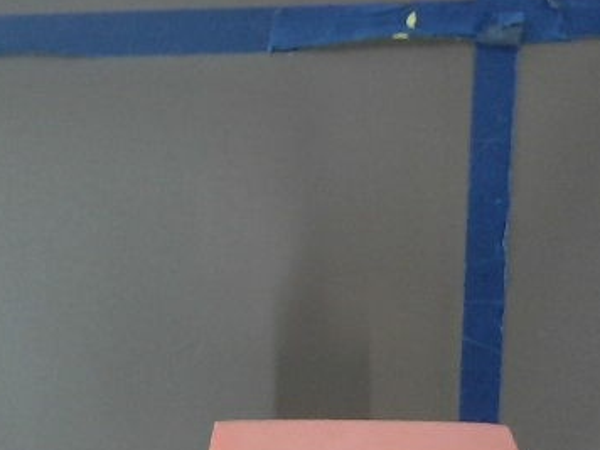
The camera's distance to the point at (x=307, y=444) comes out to 15 centimetres.
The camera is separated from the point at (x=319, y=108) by 18 centimetres.
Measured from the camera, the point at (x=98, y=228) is 19 centimetres away.
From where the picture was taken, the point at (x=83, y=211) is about 18 centimetres away.
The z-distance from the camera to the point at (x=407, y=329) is 19 centimetres.
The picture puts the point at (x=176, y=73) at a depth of 18 centimetres.
